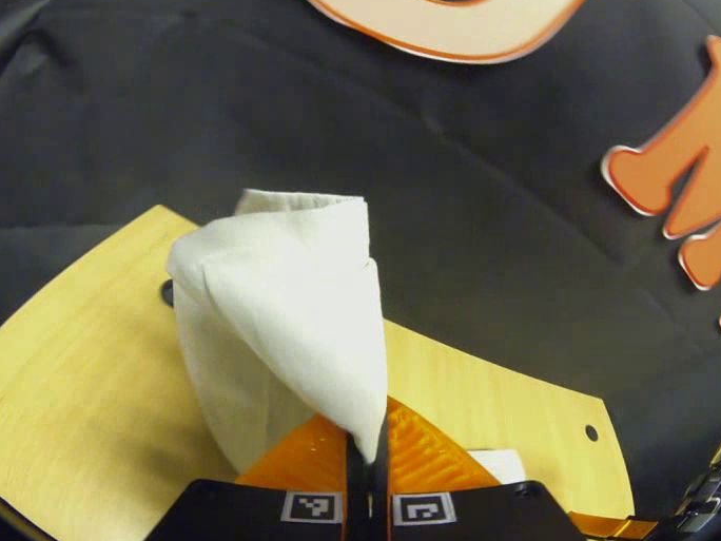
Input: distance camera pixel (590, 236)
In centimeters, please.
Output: 36.1 centimeters
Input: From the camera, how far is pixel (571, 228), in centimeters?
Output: 36.1 centimeters
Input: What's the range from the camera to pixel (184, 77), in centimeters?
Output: 31.2 centimeters
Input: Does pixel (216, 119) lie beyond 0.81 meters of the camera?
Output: no
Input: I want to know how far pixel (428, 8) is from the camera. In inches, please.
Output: 8.8 inches
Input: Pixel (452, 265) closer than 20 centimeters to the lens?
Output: no
